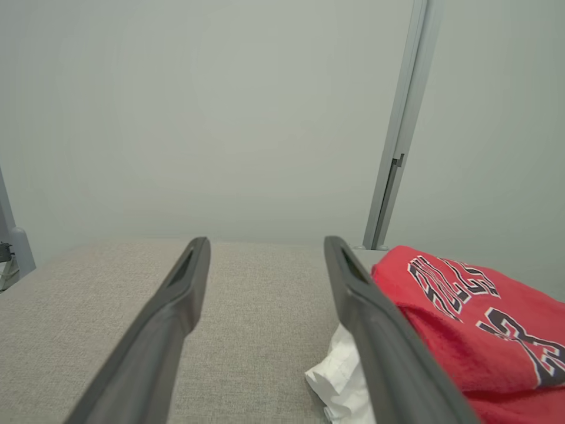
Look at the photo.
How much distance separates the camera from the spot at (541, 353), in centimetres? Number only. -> 23.1
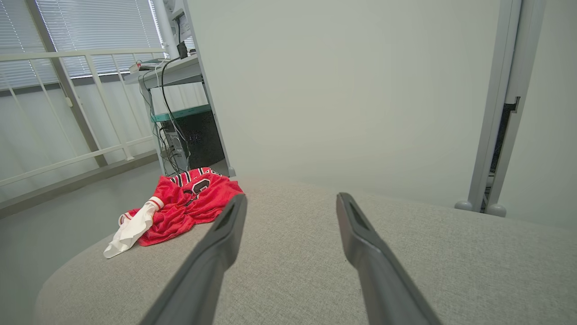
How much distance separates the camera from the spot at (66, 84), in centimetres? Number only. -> 163.5
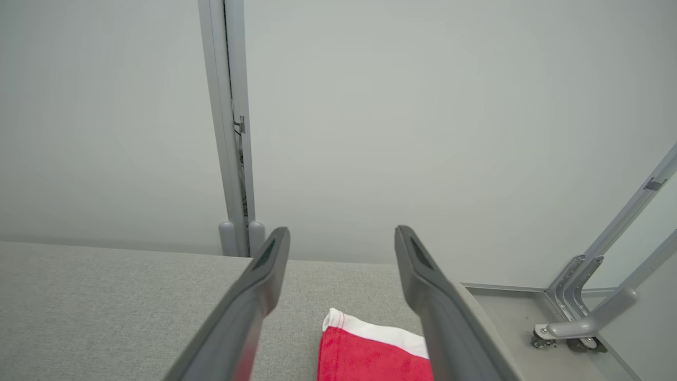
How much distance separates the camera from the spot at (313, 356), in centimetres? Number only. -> 27.9
